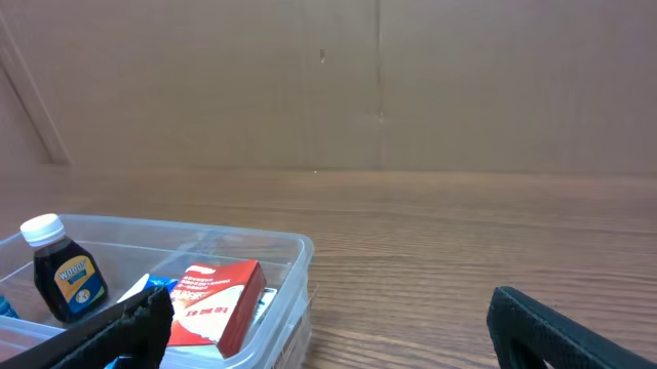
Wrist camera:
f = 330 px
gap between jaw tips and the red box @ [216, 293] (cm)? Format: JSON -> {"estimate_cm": 20.2}
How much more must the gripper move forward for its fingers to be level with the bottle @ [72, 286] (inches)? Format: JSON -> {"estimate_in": 7.7}
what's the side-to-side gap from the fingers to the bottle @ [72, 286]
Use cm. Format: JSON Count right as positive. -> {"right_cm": -26.7}
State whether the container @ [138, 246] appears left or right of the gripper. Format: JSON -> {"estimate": "left"}
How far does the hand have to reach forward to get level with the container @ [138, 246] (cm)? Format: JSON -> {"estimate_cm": 22.6}
